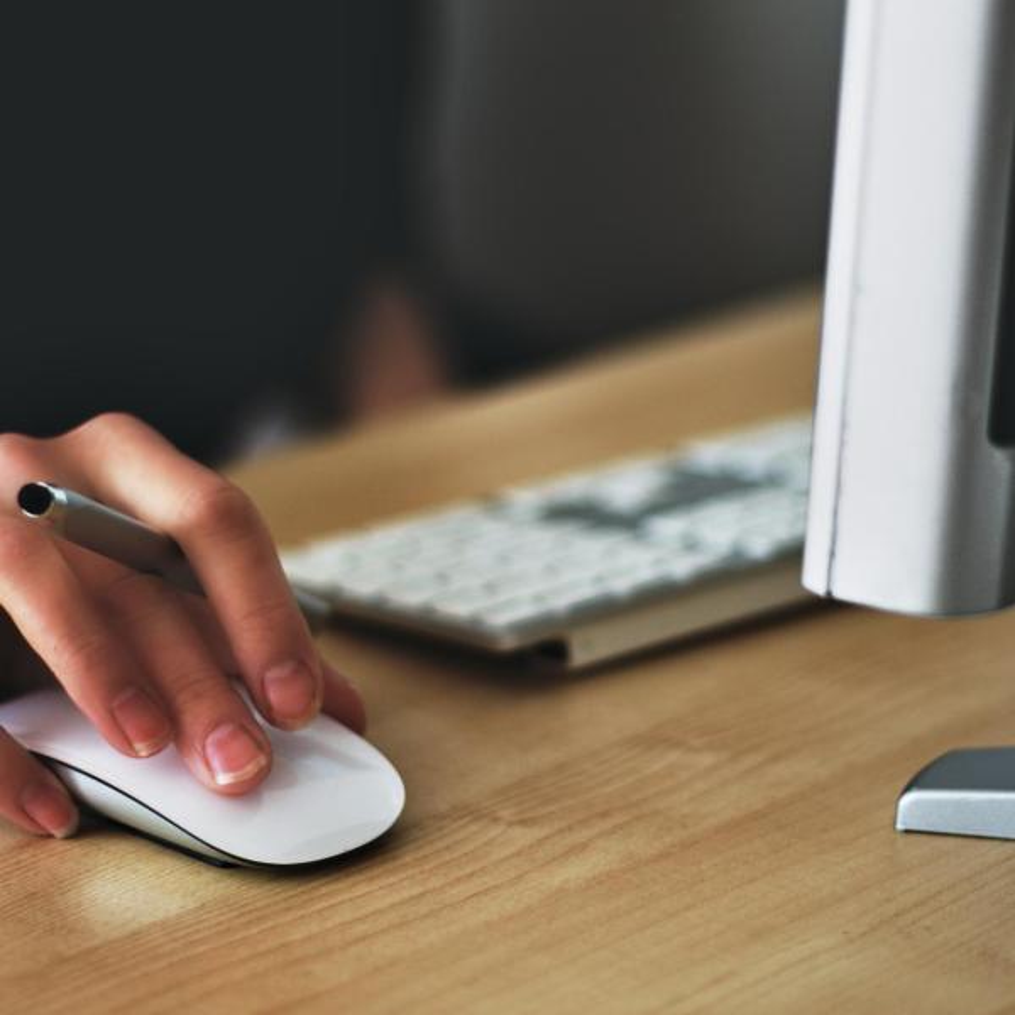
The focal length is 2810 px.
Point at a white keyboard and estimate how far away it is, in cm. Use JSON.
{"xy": [587, 554], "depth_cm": 92.7}
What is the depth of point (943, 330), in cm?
69.3
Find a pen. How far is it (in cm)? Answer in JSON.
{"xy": [129, 540], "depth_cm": 75.5}
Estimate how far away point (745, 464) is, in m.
1.04
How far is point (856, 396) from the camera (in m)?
0.70
